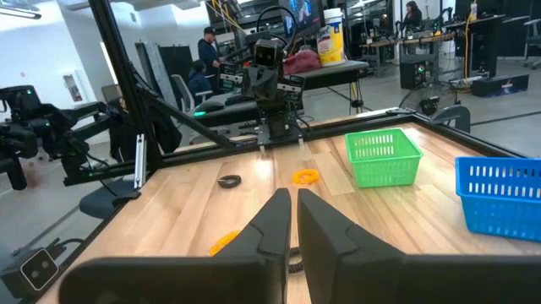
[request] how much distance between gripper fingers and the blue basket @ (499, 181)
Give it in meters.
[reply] 0.405 m
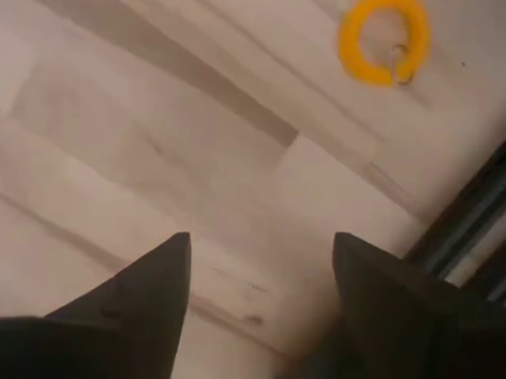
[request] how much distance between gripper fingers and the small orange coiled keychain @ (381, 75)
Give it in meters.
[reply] 0.161 m
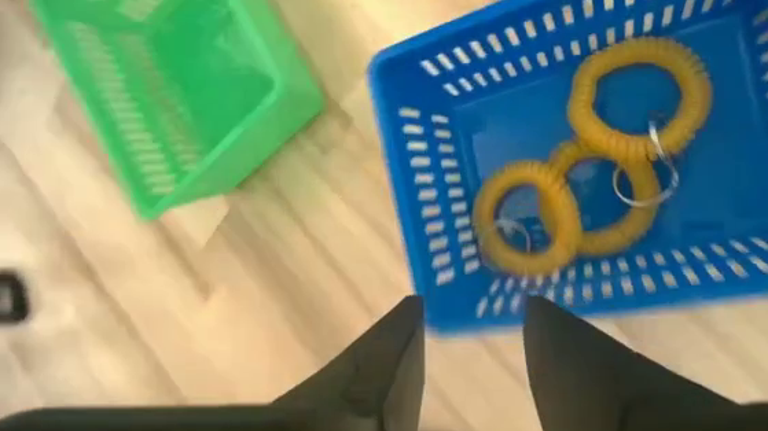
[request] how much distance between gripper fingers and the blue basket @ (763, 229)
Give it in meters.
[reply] 0.136 m
